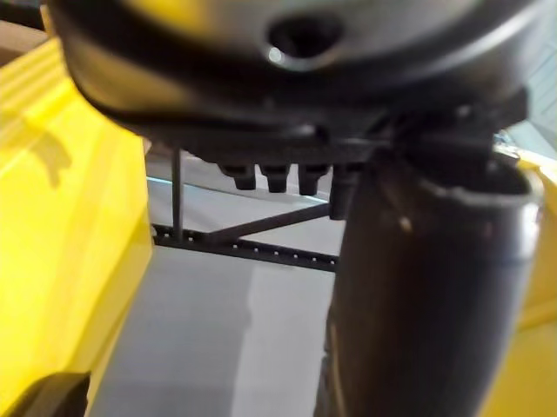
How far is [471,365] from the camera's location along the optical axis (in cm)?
4.6

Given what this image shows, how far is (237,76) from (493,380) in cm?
7.2

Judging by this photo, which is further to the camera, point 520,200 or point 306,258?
point 306,258

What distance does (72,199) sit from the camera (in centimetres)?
25.0

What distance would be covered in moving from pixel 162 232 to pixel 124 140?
0.349 meters

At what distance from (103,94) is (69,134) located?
0.803 ft

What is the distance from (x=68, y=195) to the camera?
0.242m

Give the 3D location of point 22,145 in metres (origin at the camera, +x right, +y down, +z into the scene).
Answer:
(-0.187, -0.057, 0.177)

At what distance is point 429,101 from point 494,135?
14 millimetres

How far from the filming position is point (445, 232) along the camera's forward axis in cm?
4.1

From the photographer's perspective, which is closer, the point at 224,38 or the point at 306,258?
the point at 224,38

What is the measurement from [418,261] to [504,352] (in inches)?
0.88

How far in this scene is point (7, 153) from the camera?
165mm

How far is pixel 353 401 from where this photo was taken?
61 mm

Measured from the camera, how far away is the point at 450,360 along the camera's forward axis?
1.83 inches

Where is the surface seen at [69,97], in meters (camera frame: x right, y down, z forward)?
(-0.186, -0.109, 0.215)

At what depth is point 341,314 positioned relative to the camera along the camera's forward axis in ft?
0.202

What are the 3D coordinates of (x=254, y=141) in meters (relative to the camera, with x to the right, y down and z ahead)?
(-0.008, -0.018, 0.056)

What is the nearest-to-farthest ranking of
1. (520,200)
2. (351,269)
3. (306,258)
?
(520,200) → (351,269) → (306,258)

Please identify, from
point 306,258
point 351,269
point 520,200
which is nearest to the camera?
point 520,200

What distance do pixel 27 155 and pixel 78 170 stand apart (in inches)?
2.74

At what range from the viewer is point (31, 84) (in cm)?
19.2
